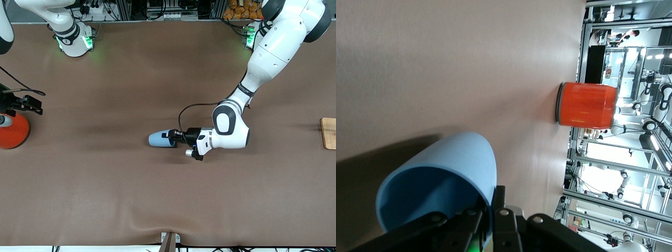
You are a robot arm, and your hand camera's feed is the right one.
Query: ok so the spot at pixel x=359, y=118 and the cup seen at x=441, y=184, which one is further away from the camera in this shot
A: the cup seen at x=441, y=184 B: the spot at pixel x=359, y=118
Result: A
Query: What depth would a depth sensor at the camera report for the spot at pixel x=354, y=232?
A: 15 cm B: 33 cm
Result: A
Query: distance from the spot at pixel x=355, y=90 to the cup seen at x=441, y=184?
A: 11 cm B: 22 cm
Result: A
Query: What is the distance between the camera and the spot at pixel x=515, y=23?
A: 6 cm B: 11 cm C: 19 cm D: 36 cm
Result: D
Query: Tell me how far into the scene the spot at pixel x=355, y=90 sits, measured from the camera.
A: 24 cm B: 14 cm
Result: B
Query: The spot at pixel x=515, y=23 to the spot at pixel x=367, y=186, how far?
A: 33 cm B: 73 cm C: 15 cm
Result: A
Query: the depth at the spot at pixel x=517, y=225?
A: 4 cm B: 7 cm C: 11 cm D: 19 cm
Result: C
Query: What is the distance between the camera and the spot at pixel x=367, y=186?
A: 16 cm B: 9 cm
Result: A
